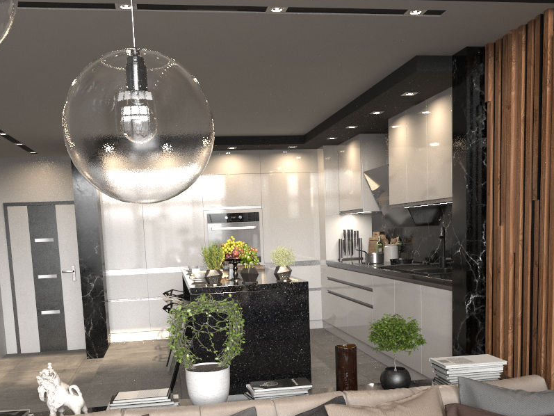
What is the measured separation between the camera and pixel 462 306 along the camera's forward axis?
4.05 meters

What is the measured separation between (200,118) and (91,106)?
159 millimetres

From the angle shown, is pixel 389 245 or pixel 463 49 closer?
pixel 463 49

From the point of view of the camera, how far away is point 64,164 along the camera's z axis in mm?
8412

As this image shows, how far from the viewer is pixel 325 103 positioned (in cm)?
564

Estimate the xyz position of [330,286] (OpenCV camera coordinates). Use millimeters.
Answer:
(658, 956, 7430)

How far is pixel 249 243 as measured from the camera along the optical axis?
304 inches

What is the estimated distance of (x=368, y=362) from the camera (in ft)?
18.9

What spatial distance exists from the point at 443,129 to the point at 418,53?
0.84 metres

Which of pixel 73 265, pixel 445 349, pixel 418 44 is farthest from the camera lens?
pixel 73 265

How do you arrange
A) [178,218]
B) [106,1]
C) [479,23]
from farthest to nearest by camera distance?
1. [178,218]
2. [479,23]
3. [106,1]

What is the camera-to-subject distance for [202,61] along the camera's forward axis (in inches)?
163

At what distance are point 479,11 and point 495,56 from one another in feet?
2.11

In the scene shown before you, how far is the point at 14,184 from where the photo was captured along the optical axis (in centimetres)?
828

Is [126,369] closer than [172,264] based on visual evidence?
Yes

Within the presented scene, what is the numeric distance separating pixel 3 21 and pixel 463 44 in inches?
138

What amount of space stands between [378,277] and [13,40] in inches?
142

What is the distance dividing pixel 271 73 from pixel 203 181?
333cm

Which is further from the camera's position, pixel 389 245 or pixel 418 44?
pixel 389 245

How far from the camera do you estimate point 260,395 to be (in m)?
2.83

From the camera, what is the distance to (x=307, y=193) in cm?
790

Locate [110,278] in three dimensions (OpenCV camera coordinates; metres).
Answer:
(-2.05, 0.86, 7.41)

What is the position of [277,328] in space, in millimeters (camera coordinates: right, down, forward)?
(1, 916, 4573)
